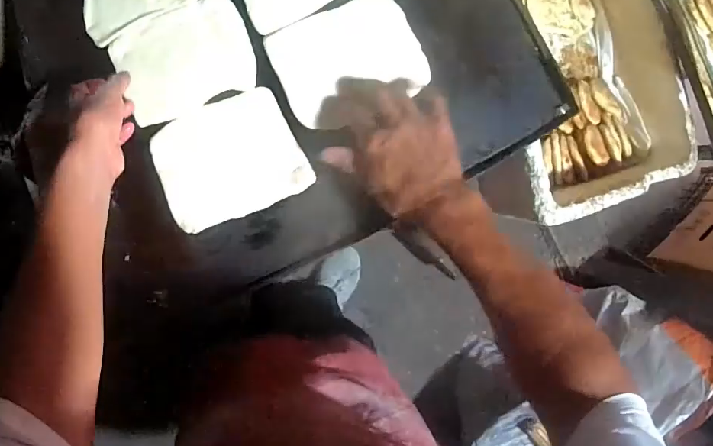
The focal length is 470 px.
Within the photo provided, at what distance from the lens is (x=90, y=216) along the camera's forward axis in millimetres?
329

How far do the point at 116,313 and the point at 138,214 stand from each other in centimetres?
12.8

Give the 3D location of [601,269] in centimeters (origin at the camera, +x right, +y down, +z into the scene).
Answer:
(74.6, 17.0, 128.4)

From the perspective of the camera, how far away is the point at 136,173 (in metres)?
0.487

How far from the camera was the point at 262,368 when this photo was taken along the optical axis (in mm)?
627

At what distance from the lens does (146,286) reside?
508mm

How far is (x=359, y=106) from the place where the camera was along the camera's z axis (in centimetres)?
47.2

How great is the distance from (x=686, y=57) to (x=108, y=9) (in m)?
0.970

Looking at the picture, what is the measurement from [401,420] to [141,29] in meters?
0.601

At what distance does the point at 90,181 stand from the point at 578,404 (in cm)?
41.8

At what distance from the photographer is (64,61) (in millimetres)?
480

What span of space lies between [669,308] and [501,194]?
102.1 cm

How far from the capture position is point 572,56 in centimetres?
92.3

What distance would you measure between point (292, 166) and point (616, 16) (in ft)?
2.700

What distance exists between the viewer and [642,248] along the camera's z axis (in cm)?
125.7

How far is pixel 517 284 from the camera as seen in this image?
1.131 ft

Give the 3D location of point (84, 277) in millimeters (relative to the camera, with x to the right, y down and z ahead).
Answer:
(-201, 49, 311)

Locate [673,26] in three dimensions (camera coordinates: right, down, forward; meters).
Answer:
(0.607, -0.317, 0.667)
